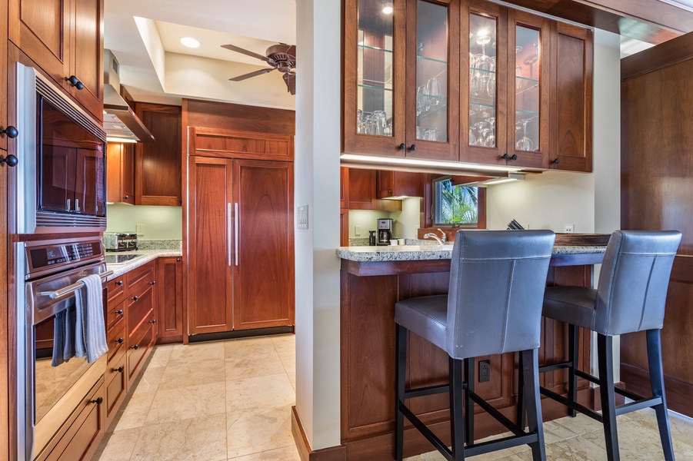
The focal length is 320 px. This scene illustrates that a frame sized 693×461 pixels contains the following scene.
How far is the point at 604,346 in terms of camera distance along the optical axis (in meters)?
1.50

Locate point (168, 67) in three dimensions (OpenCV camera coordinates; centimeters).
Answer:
(-179, -164, 328)

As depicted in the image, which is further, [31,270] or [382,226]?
[382,226]

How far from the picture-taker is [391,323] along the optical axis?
1.69 meters

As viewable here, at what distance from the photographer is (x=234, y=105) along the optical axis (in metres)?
3.57

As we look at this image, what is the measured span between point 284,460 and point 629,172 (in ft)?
9.71

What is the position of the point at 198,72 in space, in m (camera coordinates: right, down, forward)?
(-1.53, -1.63, 3.35)

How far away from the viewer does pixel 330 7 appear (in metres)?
1.56

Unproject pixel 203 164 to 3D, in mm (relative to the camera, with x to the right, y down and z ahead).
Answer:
(-1488, -684, 3379)

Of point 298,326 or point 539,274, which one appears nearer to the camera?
point 539,274

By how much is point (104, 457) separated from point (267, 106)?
3223 mm

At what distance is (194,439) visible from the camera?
1.84 metres

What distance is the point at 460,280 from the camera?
118 cm

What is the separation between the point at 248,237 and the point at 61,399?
91.4 inches

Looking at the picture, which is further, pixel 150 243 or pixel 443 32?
pixel 150 243

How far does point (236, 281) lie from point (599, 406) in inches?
126

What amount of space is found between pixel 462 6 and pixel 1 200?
2.18 metres

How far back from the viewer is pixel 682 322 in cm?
212

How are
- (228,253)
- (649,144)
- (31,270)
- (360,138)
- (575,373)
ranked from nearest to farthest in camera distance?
(31,270)
(360,138)
(575,373)
(649,144)
(228,253)

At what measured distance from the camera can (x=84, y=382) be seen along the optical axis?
1.47 meters

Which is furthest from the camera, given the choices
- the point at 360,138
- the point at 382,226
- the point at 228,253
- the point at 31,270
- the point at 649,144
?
the point at 382,226

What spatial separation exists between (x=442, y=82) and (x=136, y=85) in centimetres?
292

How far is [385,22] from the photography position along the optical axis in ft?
5.43
